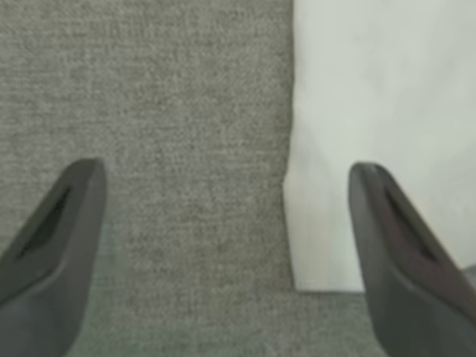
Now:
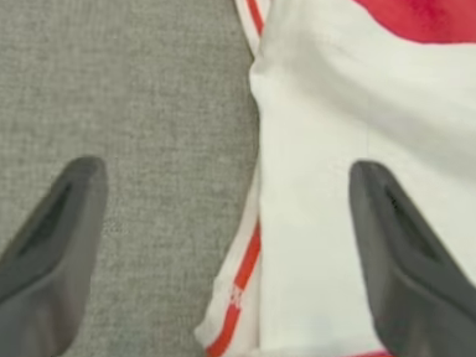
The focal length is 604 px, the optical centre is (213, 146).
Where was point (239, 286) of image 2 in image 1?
moved
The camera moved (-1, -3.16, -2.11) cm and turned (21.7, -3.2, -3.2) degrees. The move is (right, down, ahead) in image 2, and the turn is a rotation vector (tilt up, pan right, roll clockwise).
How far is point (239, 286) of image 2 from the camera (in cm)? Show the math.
In image 1: it moved, so can't triangulate
Depth by eye: about 14.9 cm
